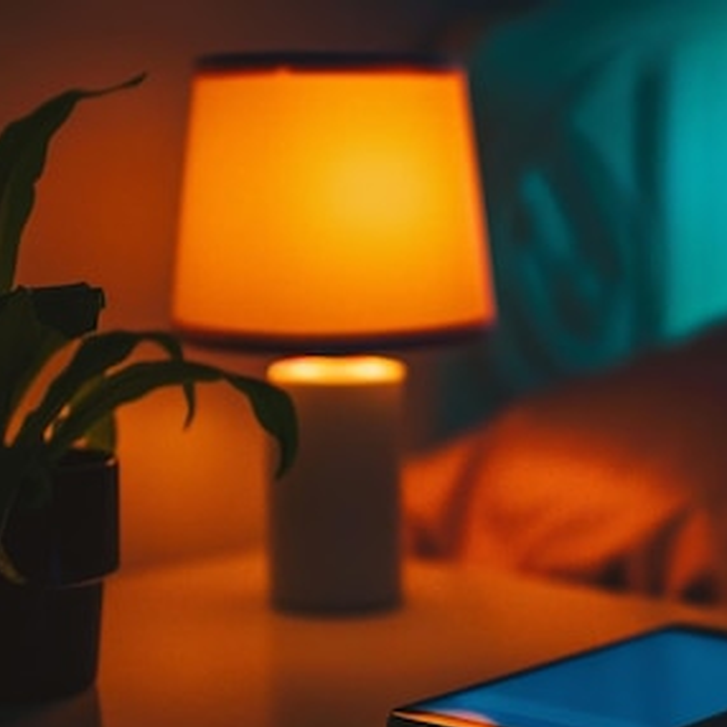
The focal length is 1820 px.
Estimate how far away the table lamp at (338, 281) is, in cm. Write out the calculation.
Endpoints: (331, 55), (331, 615)
Real size ≈ 35.1 cm
Size in the image = 615 − 55 = 560 px
Depth = focal length × real size / size in the image = 1820 × 35.1 / 560 = 114.1 cm
